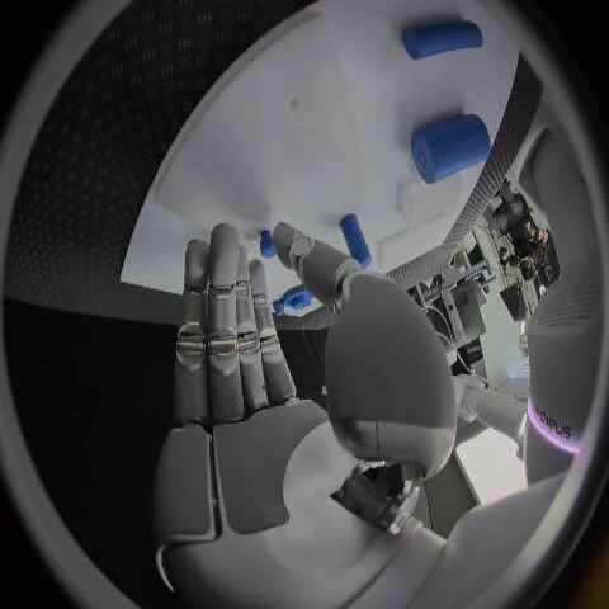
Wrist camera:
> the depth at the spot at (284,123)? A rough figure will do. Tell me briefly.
Close to 7 cm.
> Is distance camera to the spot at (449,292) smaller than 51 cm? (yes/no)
No
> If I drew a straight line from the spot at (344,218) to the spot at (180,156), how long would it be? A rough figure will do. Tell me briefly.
Best guess: 13 cm.
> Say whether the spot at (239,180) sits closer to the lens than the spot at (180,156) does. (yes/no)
No
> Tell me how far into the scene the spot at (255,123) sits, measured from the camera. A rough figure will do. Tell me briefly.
Estimated at 7 cm.
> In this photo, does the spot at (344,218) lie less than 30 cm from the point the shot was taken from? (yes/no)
Yes
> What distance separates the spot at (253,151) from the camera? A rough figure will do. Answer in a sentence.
It's about 8 cm away.
